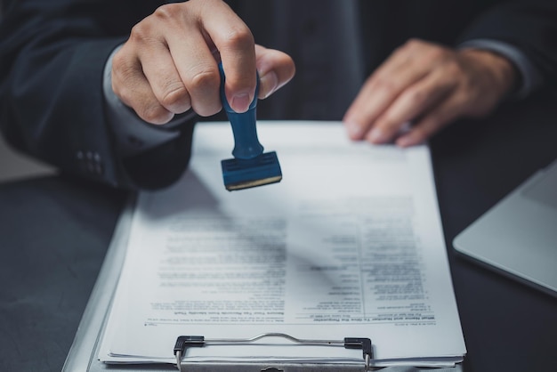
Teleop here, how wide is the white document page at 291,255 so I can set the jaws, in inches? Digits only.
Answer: 8
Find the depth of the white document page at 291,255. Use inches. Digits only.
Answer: 24
